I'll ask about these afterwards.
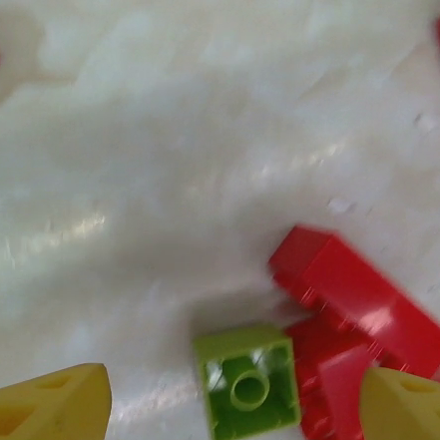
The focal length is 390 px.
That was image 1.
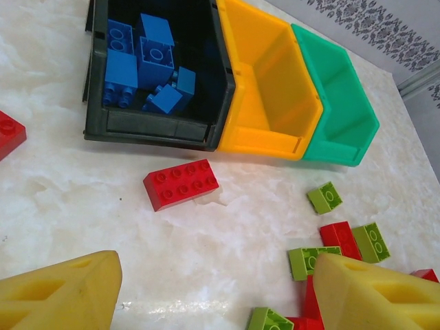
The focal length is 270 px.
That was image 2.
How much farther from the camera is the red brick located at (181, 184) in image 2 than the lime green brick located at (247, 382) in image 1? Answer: 10.4 cm.
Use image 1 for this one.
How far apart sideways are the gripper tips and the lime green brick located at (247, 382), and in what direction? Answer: Right: 0.4 cm.
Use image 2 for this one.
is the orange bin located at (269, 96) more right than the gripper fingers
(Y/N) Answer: Y.
